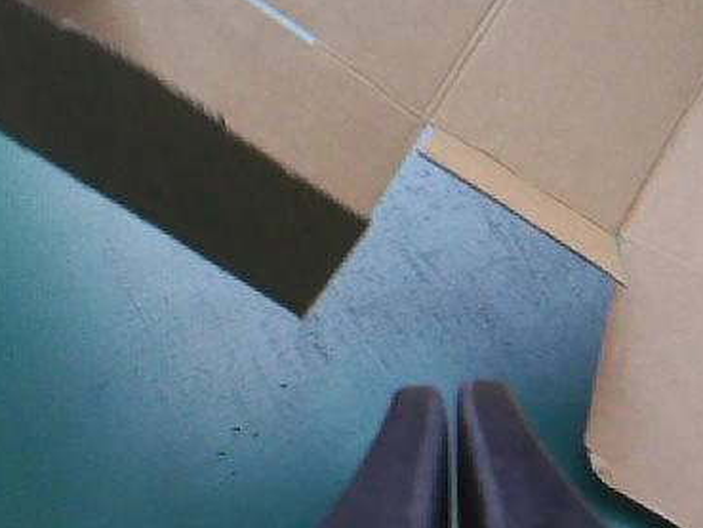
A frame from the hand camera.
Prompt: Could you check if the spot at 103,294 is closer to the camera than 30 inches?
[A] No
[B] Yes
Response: B

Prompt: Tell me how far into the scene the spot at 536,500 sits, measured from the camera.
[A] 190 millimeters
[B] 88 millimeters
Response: B

